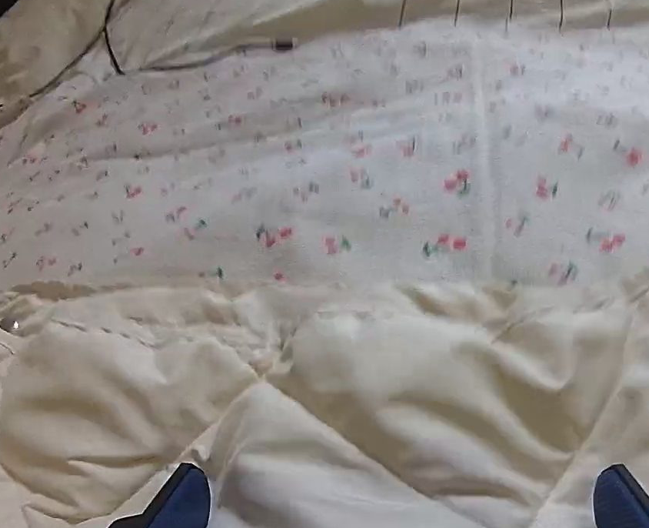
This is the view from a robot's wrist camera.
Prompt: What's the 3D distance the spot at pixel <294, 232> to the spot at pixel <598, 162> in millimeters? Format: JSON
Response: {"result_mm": 164}

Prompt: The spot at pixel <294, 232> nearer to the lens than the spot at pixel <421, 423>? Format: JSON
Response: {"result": false}

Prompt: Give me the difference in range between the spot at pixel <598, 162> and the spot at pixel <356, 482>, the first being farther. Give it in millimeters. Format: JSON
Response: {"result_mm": 105}

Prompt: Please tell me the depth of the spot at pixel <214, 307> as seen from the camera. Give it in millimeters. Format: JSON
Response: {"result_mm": 178}

